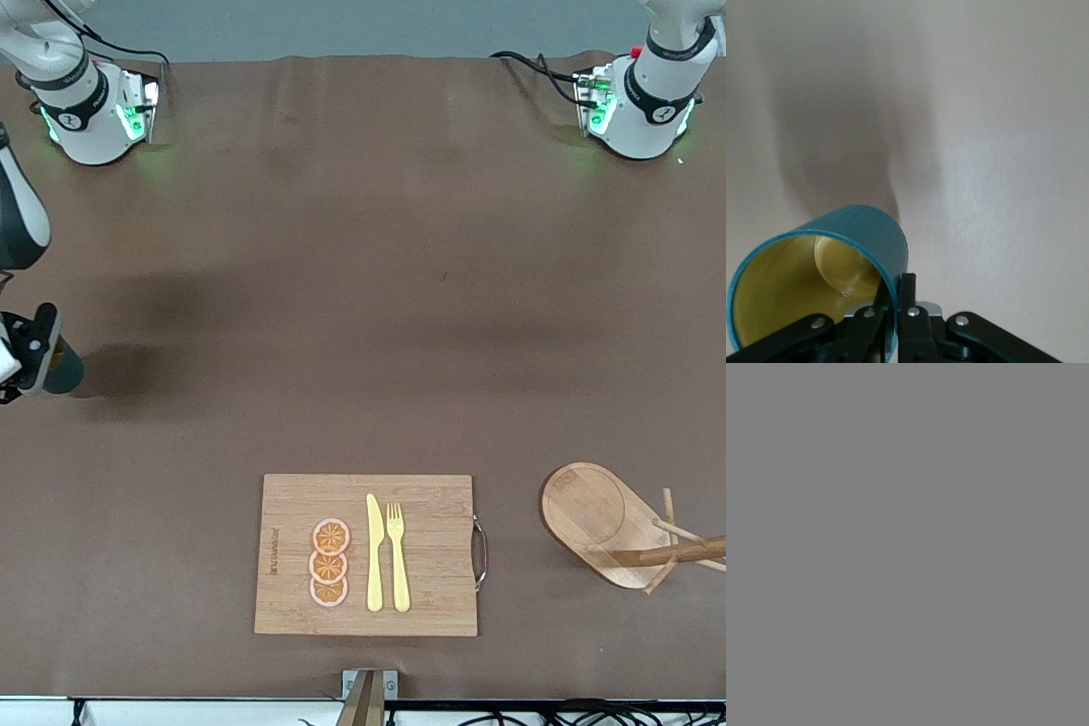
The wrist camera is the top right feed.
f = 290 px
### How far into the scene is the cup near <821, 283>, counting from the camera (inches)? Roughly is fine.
roughly 8 in

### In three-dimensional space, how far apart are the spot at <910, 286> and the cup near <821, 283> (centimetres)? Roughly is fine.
roughly 9 cm

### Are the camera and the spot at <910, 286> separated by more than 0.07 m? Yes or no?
yes

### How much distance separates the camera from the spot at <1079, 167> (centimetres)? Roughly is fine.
roughly 25 cm

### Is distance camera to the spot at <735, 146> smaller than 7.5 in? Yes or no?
no

